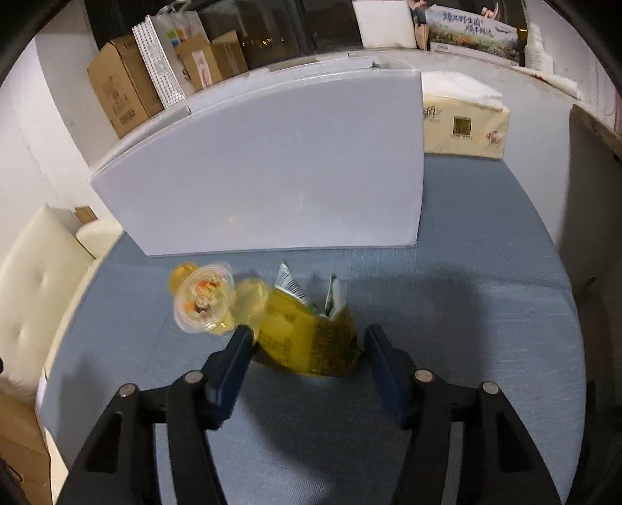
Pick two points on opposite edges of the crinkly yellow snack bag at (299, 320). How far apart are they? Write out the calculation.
True span ≈ 4.6 cm
Endpoints: (265, 312), (356, 333)
Span in pixels = sqrt((356 - 265)^2 + (333 - 312)^2) = 93 px
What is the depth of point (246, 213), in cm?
16.2
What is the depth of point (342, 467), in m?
0.089
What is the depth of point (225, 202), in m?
0.156
